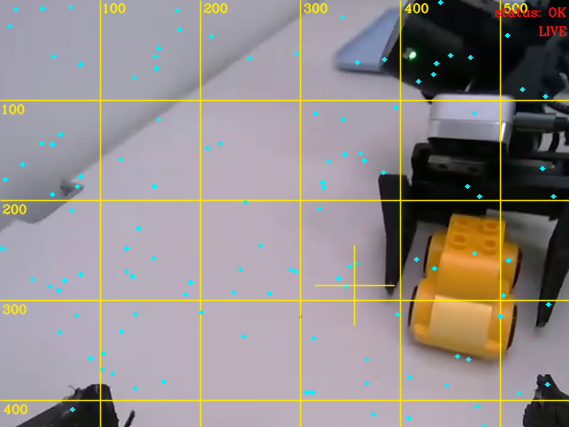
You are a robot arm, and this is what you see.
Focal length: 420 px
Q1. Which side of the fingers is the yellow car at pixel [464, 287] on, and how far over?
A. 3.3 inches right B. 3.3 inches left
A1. A. 3.3 inches right

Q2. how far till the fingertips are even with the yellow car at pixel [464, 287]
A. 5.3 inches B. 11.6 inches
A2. A. 5.3 inches

